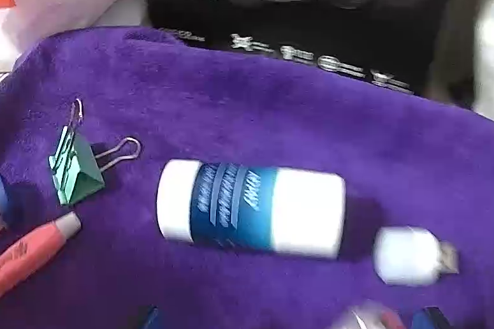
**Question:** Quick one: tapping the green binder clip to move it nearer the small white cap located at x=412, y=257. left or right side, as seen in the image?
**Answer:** left

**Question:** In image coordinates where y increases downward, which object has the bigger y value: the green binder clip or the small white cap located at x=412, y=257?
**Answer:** the small white cap

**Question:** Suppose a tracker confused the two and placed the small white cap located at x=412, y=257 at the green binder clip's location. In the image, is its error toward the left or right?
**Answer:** left

